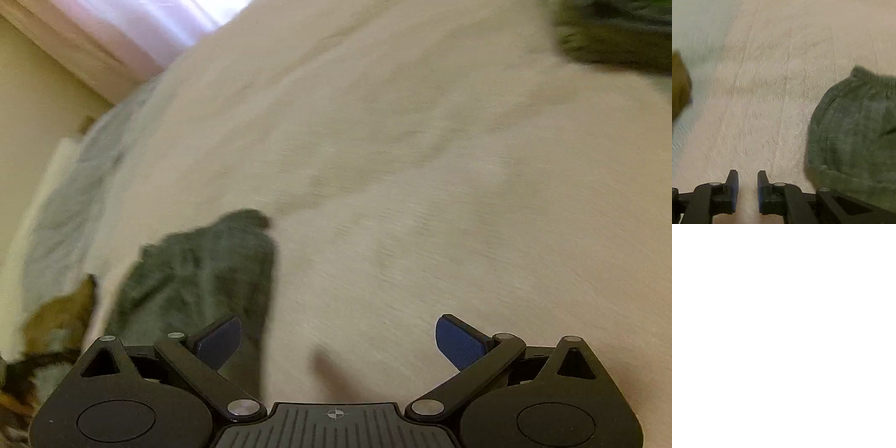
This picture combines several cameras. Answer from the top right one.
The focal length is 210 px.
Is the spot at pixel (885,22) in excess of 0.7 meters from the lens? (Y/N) N.
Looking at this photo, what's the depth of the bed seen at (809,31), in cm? 31.5 centimeters.
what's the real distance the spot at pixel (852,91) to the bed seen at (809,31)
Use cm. 13.5 centimeters.
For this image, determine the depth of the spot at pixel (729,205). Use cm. 9.2 centimeters.
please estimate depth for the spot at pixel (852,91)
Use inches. 9.3 inches.
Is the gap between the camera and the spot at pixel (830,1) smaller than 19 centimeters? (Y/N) N.
